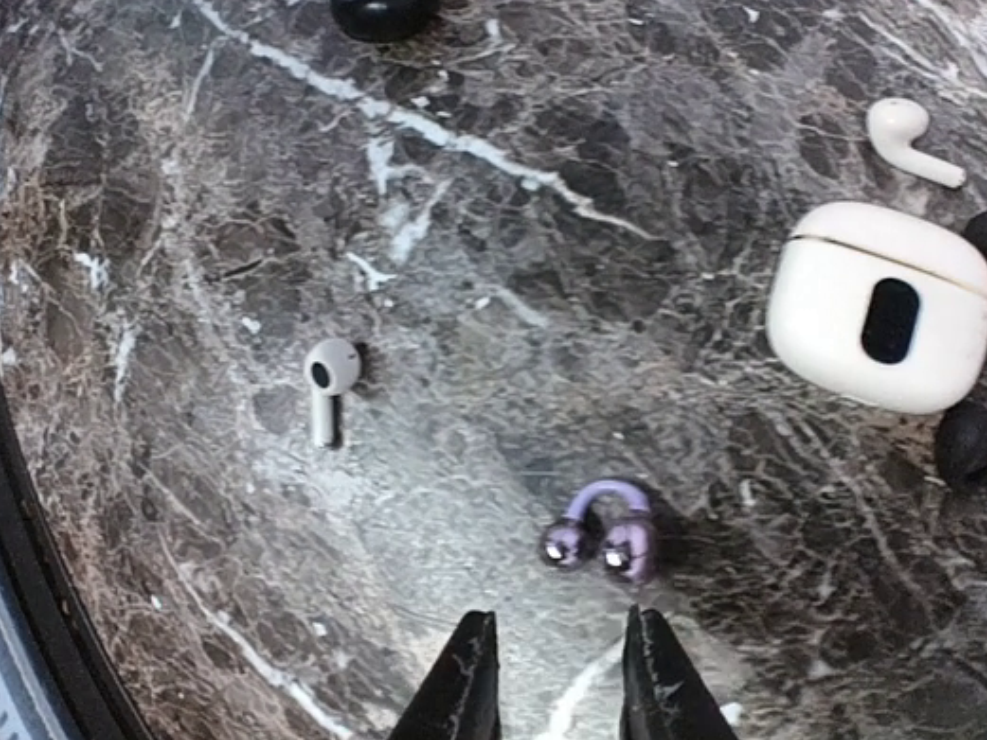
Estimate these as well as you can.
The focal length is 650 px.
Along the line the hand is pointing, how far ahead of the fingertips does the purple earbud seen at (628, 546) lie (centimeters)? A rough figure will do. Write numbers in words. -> four centimetres
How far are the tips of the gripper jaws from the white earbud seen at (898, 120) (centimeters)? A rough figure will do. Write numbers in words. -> fourteen centimetres
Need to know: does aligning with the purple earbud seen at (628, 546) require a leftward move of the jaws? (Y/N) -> N
